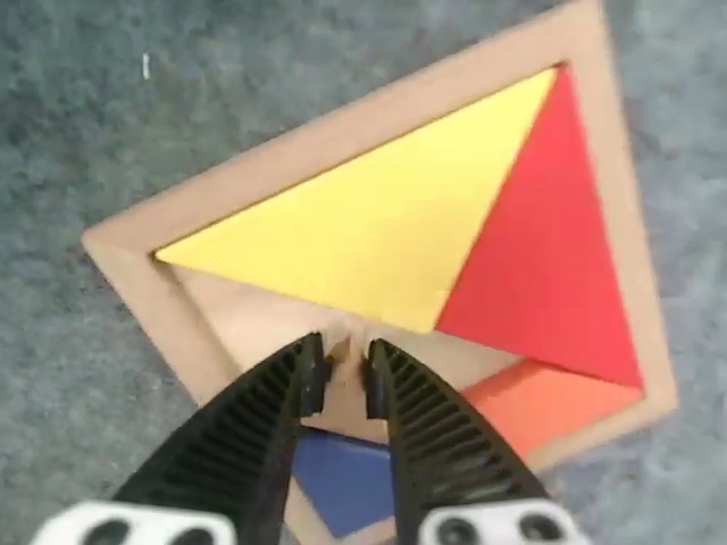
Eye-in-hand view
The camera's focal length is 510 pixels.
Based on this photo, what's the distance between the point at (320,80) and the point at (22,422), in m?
around 0.122 m

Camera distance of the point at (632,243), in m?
around 0.145 m

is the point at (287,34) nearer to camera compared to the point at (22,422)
yes

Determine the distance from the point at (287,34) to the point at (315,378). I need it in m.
around 0.079 m

